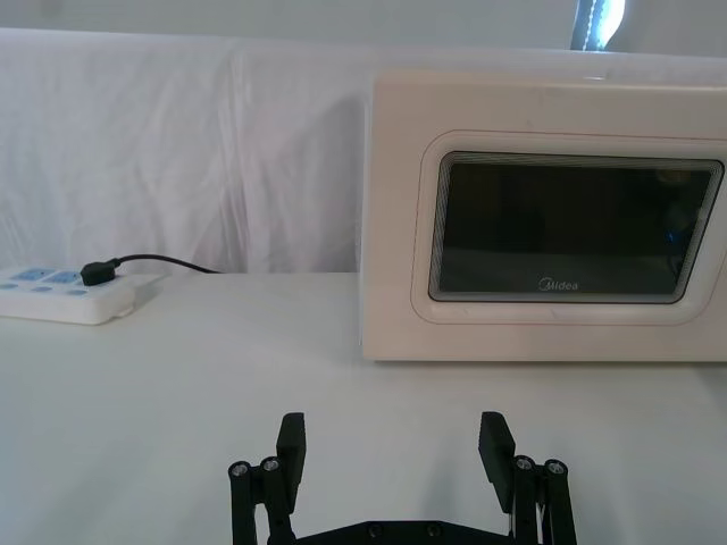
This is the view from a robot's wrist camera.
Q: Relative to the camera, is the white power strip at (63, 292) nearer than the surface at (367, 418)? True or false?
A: false
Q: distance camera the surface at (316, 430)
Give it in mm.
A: approx. 335mm
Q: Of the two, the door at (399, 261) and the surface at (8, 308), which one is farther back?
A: the surface at (8, 308)
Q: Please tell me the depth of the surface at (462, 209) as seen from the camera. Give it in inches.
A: approx. 13.9in
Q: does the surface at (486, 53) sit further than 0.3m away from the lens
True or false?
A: true
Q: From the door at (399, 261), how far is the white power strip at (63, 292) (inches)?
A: approx. 14.8in
